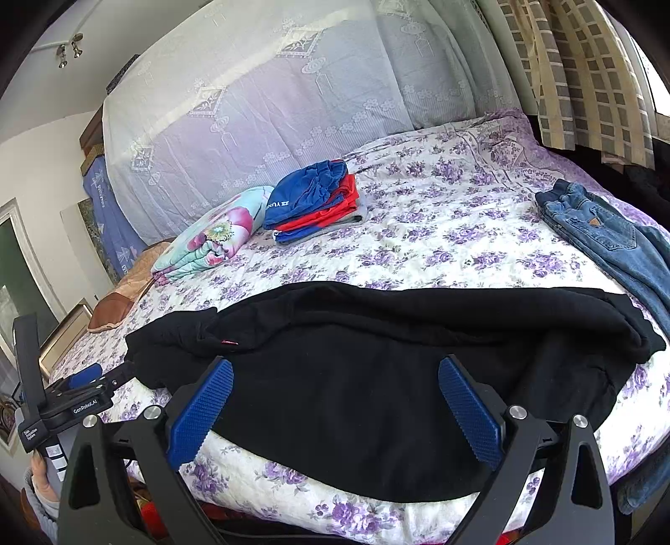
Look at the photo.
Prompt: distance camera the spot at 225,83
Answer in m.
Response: 0.731 m

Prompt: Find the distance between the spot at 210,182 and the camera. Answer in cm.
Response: 97.6 cm

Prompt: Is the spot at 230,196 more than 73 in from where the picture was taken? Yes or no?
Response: no

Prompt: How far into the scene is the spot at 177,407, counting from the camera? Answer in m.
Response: 0.072 m

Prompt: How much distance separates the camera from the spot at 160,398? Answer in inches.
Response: 12.4 in

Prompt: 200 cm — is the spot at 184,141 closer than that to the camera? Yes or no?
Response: yes

